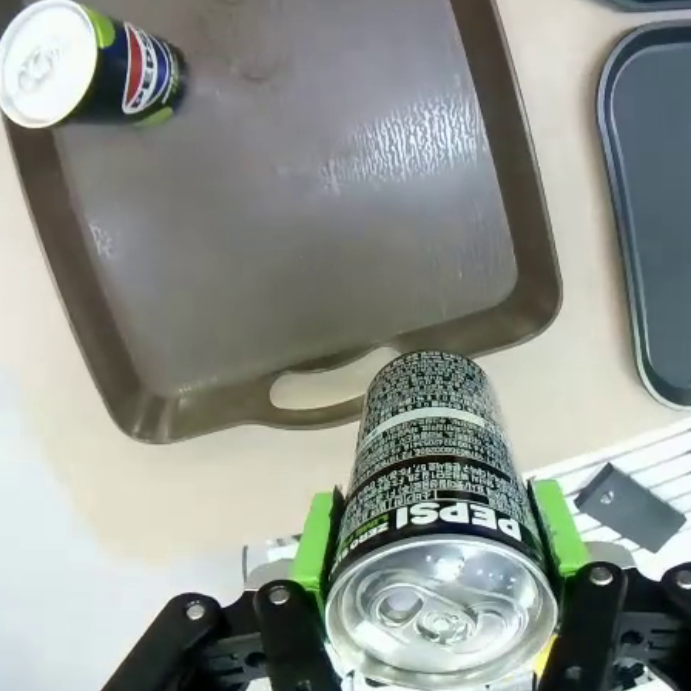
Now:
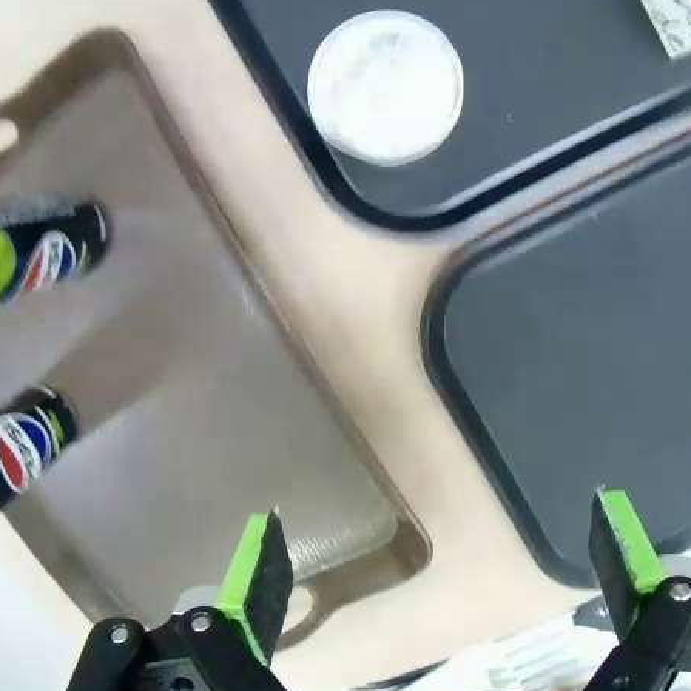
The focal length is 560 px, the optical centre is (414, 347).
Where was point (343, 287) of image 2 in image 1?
[534, 25]
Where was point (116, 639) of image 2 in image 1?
on the gripper
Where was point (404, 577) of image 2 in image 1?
[518, 340]
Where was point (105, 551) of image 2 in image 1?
[143, 278]
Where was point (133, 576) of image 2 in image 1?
[167, 317]
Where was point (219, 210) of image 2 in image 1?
out of view
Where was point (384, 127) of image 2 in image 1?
out of view
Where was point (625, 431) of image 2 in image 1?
out of view
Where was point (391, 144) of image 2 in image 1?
out of view
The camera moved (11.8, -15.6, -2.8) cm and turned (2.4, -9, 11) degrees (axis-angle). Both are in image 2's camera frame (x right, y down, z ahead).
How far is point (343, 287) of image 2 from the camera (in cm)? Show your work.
Same point in image 1: (534, 25)
Lens distortion: too large to triangulate
Estimated depth ≈ 30.8 cm
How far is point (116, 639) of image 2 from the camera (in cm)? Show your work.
Same point in image 1: it moves with the camera, so can't triangulate
Estimated depth ≈ 10.3 cm
